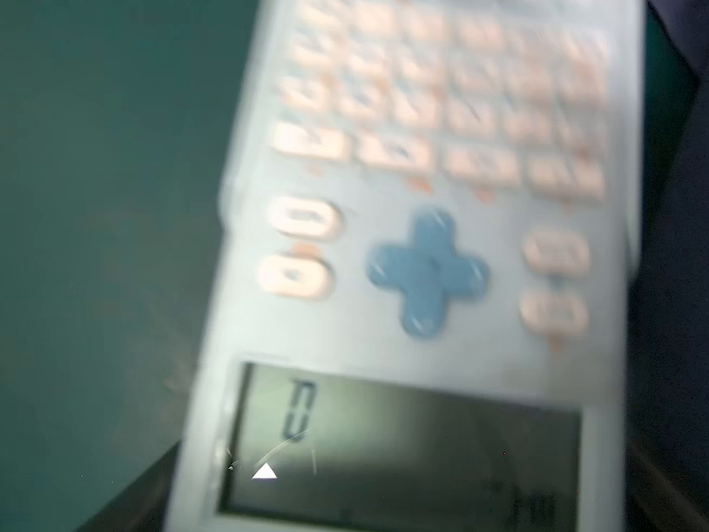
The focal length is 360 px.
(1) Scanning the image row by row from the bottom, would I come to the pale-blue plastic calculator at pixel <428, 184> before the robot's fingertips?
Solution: no
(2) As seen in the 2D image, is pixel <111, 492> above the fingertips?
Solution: no
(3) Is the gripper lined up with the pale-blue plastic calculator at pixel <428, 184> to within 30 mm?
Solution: no
